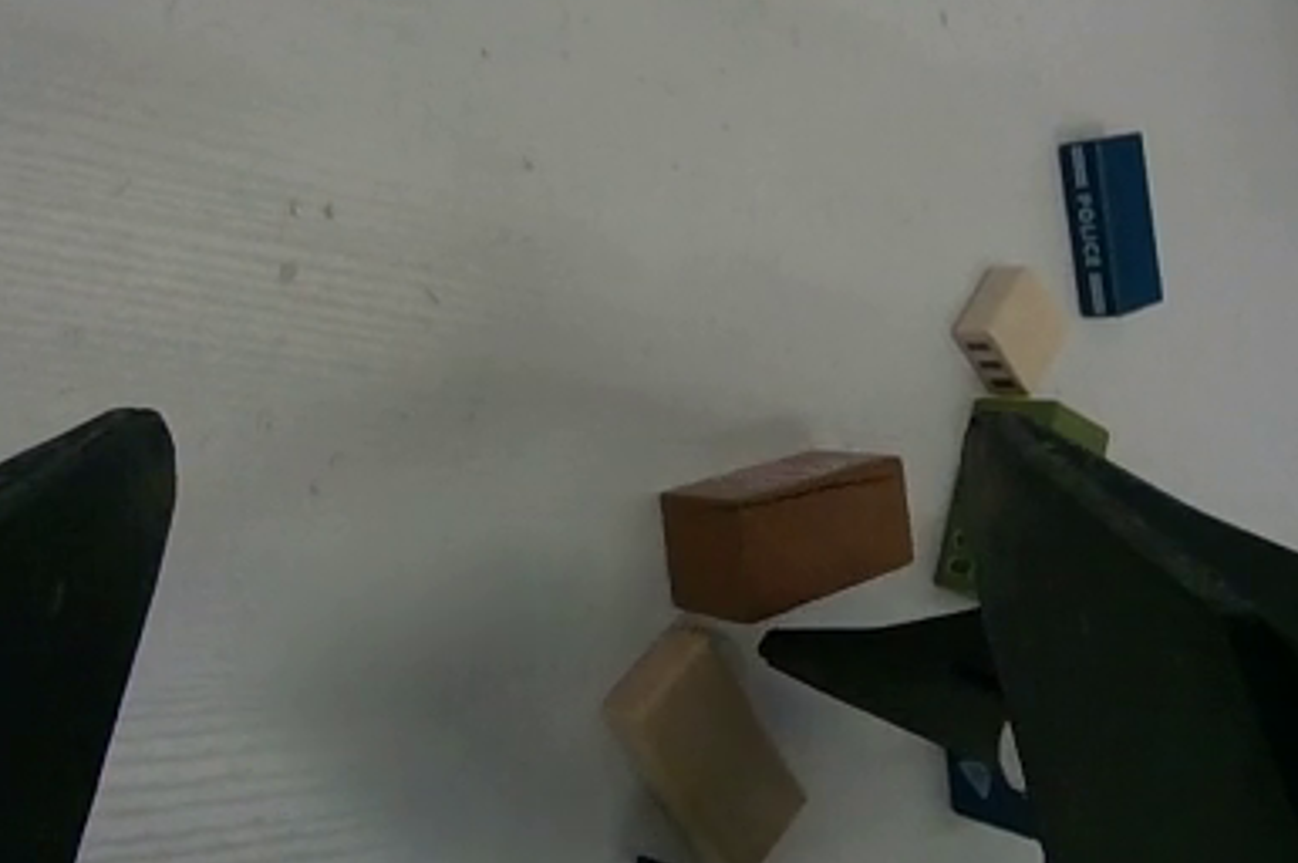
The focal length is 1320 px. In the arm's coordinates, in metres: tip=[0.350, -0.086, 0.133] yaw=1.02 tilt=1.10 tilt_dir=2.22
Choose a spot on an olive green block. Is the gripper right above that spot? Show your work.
Olive green block: pixel (982, 446)
Going straight down, the gripper lands at: (165, 487)
Error right in the picture ≈ 0.025 m
Error up in the picture ≈ 0.006 m
Picture right, in the arm's axes = (cos(yaw), sin(yaw)) = (cos(1.02), sin(1.02)) = (0.523, 0.852)
Picture up, in the arm's axes = (-sin(yaw), cos(yaw)) = (-0.852, 0.523)
Move = error right · picture right + error up · picture up = 0.025 · (0.523, 0.852) + 0.006 · (-0.852, 0.523) = (0.008, 0.024) m
Target = tip + move = (0.350, -0.086) + (0.008, 0.024) = (0.358, -0.062) m
Length of the move = √(0.008² + 0.024²) = 0.025 m
Lined up (within 0.02 m)? 0.025 ≥ 0.02, so no
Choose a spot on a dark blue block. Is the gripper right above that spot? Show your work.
Dark blue block: pixel (1110, 220)
Going straight down, the gripper lands at: (165, 487)
Error right in the picture ≈ 0.307 m
Error up in the picture ≈ 0.087 m
Picture right, in the arm's axes = (cos(yaw), sin(yaw)) = (cos(1.02), sin(1.02)) = (0.523, 0.852)
Picture up, in the arm's axes = (-sin(yaw), cos(yaw)) = (-0.852, 0.523)
Move = error right · picture right + error up · picture up = 0.307 · (0.523, 0.852) + 0.087 · (-0.852, 0.523) = (0.086, 0.307) m
Target = tip + move = (0.350, -0.086) + (0.086, 0.307) = (0.436, 0.221) m
Length of the move = √(0.086² + 0.307²) = 0.319 m
Lined up (within 0.02 m)? 0.319 ≥ 0.02, so no
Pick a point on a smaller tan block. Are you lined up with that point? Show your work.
Smaller tan block: pixel (1009, 328)
Going straight down, the gripper lands at: (165, 487)
Error right in the picture ≈ 0.254 m
Error up in the picture ≈ 0.048 m
Picture right, in the arm's axes = (cos(yaw), sin(yaw)) = (cos(1.02), sin(1.02)) = (0.523, 0.852)
Picture up, in the arm's axes = (-sin(yaw), cos(yaw)) = (-0.852, 0.523)
Move = error right · picture right + error up · picture up = 0.254 · (0.523, 0.852) + 0.048 · (-0.852, 0.523) = (0.092, 0.242) m
Target = tip + move = (0.350, -0.086) + (0.092, 0.242) = (0.442, 0.156) m
Length of the move = √(0.092² + 0.242²) = 0.259 m
Lined up (within 0.02 m)? 0.259 ≥ 0.02, so no
